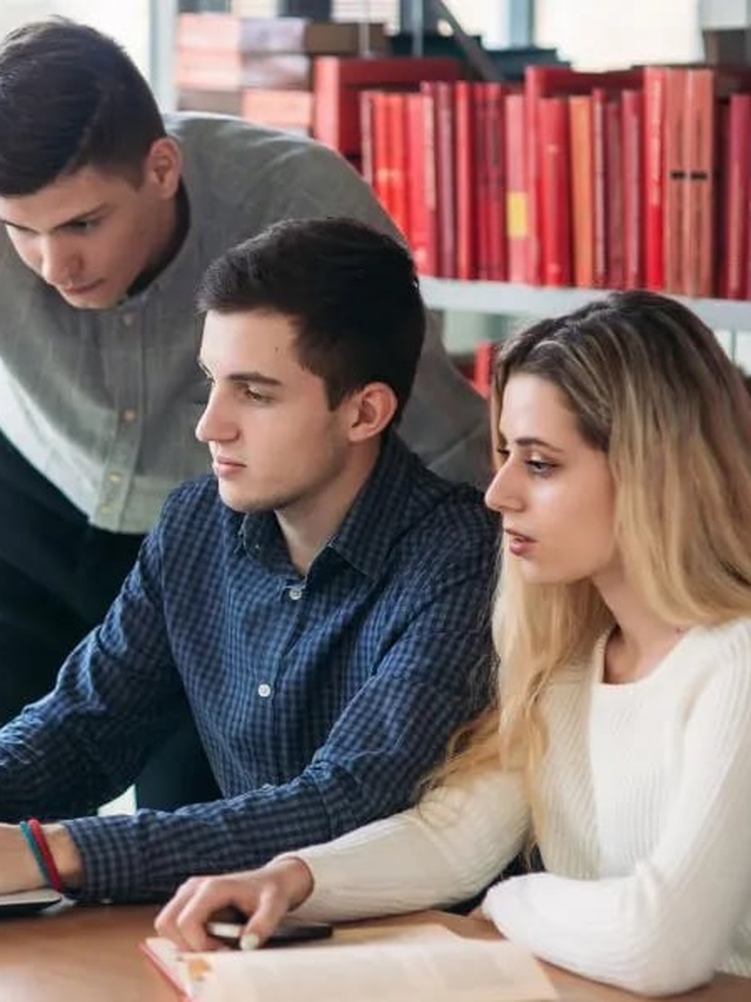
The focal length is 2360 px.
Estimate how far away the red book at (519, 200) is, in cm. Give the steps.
Edges: (518, 93), (522, 284)
True size ≈ 25.2 cm
Size in pixels = √((522 − 518)² + (284 − 93)²) = 191 px
Depth = focal length × true size ÷ size in pixels = 2360 × 25.2 ÷ 191 = 311.4 cm
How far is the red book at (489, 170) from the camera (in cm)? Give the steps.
Edges: (489, 83), (492, 280)
True size ≈ 26.4 cm
Size in pixels = √((492 − 489)² + (280 − 83)²) = 197 px
Depth = focal length × true size ÷ size in pixels = 2360 × 26.4 ÷ 197 = 316.3 cm
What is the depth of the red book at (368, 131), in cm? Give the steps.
Edges: (371, 91), (369, 183)
True size ≈ 12.9 cm
Size in pixels = √((371 − 369)² + (183 − 91)²) = 92 px
Depth = focal length × true size ÷ size in pixels = 2360 × 12.9 ÷ 92 = 330.9 cm
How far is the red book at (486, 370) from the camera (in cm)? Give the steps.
Edges: (492, 342), (481, 395)
True size ≈ 7.6 cm
Size in pixels = √((492 − 481)² + (395 − 342)²) = 54 px
Depth = focal length × true size ÷ size in pixels = 2360 × 7.6 ÷ 54 = 332.1 cm
